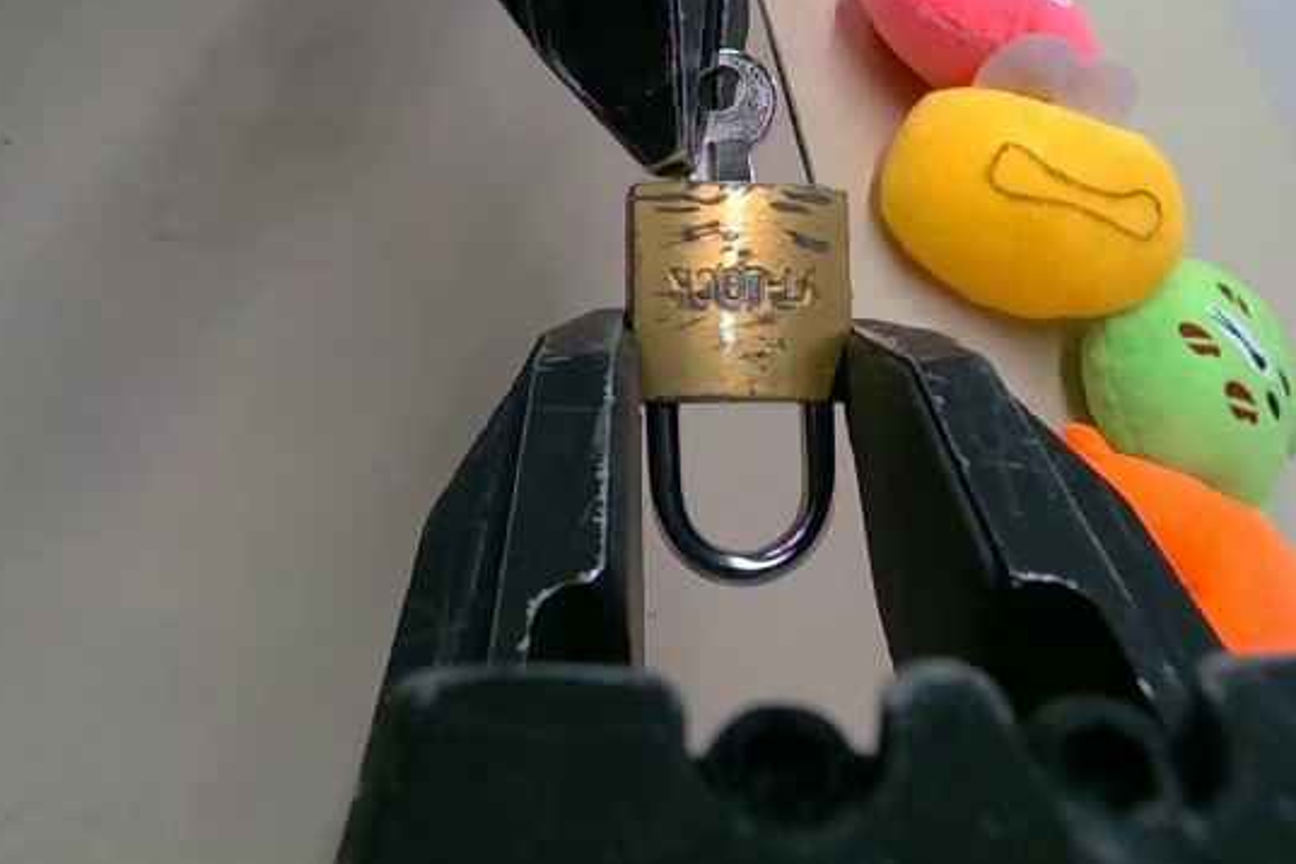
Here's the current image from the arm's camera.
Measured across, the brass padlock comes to 3 cm.
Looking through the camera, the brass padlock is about 11 cm away.
